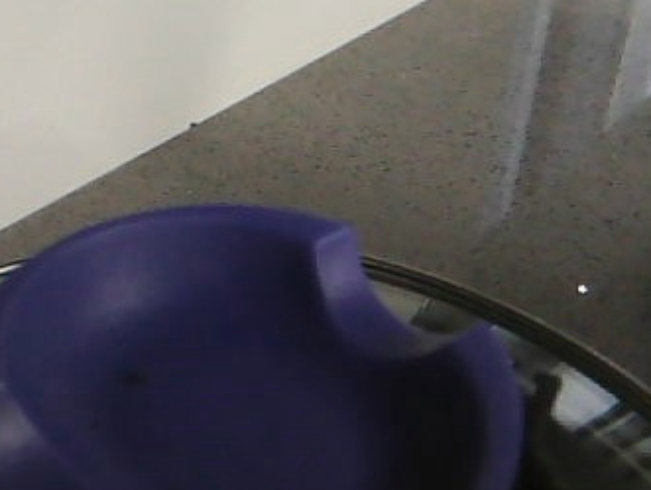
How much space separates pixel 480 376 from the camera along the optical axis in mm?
114

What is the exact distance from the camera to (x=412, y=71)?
0.569 metres

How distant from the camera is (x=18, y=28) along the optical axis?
388mm

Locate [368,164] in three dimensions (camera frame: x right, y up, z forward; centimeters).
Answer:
(2.2, 4.1, 49.7)

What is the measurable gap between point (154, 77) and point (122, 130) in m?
0.031

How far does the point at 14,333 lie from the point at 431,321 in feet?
0.352

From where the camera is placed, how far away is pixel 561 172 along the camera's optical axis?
1.650 feet

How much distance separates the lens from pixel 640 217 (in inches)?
18.85

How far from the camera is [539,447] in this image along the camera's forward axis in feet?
0.354

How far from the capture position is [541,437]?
0.354 feet

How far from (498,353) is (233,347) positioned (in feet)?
0.112

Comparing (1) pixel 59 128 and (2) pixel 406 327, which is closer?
(2) pixel 406 327

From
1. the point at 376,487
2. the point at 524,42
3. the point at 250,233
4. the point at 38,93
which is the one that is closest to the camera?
the point at 376,487

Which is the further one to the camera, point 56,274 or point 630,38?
point 630,38

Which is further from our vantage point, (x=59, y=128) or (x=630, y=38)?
(x=630, y=38)

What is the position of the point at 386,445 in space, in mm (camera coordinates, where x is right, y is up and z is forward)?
(7, -23, 115)

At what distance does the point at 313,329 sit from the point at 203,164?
36.7 cm

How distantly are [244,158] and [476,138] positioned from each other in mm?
125

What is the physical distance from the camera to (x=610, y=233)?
468 millimetres

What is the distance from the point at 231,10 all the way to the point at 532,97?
0.181 metres

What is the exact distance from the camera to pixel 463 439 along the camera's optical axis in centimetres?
10.9

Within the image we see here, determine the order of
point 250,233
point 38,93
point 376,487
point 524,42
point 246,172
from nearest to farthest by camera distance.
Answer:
point 376,487, point 250,233, point 38,93, point 246,172, point 524,42

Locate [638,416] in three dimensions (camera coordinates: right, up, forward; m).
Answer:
(0.057, -0.031, 0.191)
